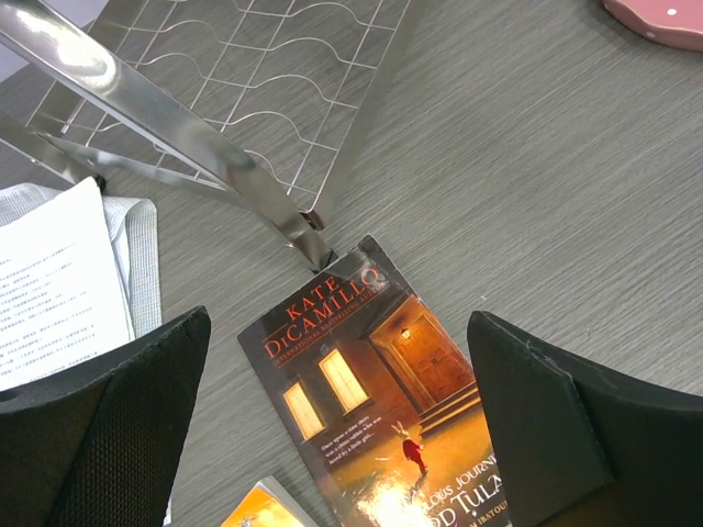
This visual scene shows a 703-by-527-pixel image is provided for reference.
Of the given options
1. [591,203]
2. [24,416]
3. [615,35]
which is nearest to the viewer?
[24,416]

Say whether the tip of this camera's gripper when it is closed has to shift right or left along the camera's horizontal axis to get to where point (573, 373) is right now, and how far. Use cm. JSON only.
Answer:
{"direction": "right", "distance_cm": 5.0}

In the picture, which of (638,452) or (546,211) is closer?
(638,452)

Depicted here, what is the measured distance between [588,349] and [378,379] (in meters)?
0.138

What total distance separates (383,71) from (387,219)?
4.21 inches

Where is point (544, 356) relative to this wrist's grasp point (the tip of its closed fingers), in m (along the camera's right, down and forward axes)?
(0.048, 0.003, -0.048)

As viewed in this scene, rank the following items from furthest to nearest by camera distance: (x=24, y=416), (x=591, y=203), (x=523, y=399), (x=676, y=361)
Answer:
(x=591, y=203) → (x=676, y=361) → (x=523, y=399) → (x=24, y=416)

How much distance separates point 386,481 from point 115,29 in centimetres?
47.2

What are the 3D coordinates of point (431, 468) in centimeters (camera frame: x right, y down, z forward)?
(4.8, 12.4, 26.2)

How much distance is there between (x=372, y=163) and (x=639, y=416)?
0.313m

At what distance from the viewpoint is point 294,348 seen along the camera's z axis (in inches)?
12.11

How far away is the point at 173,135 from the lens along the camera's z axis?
18.5 centimetres

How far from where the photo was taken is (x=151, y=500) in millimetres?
103

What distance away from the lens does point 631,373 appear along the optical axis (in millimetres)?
269

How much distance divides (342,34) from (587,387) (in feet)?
1.339

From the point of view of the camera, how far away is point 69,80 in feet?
0.520

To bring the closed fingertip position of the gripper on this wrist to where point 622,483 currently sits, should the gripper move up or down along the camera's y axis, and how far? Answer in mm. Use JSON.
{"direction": "down", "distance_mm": 18}

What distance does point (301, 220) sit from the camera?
0.273 metres

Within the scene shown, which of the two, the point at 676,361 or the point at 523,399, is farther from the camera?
the point at 676,361

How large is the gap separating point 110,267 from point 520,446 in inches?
14.70

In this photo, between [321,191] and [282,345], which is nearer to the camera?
[321,191]

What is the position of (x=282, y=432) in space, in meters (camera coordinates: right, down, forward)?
(-0.050, 0.118, 0.306)

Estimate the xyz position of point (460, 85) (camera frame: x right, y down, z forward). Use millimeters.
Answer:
(92, -153, 363)

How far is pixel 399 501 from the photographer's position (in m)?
0.261

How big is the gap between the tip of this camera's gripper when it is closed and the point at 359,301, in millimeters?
155

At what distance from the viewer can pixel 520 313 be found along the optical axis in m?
0.295

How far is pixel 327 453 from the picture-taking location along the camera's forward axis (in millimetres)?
281
